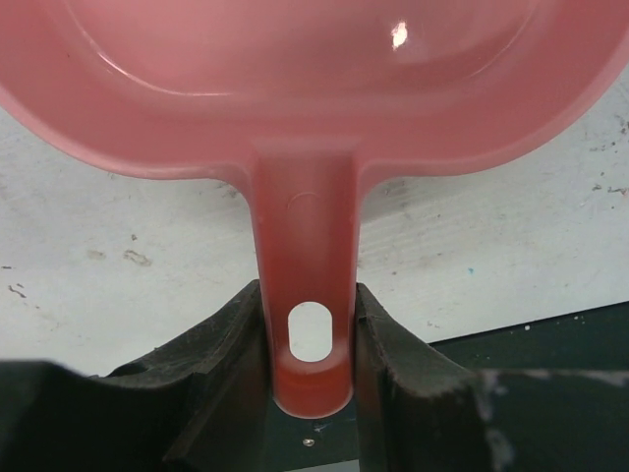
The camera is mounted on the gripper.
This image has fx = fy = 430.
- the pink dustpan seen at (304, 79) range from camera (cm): 12
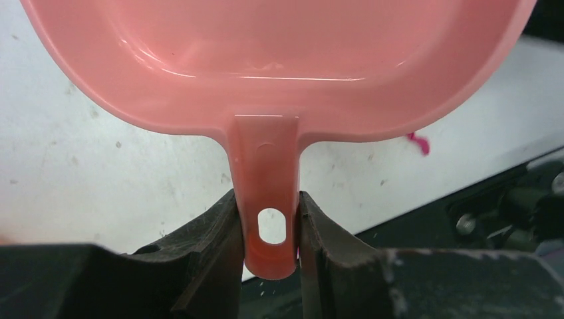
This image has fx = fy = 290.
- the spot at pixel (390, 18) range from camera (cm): 8
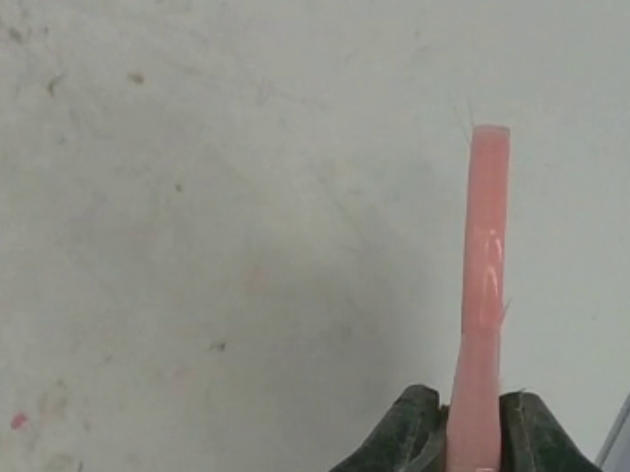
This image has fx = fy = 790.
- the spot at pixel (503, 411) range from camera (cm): 12
